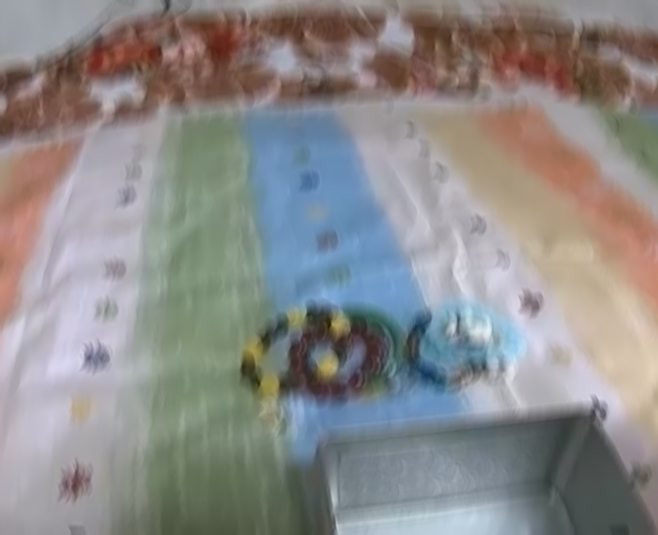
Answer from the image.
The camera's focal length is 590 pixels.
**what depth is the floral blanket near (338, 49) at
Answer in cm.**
95.6 centimetres

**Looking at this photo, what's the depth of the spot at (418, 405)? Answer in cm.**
36.7 centimetres

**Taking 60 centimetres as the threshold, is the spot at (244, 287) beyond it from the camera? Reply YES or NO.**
NO

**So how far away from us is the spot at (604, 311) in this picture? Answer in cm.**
43.9 centimetres

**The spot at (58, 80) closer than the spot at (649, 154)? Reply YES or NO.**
NO

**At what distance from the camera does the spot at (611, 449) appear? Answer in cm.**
25.0 centimetres

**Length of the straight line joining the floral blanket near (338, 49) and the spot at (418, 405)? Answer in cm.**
74.9 centimetres

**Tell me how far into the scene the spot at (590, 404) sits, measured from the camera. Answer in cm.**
35.5 centimetres

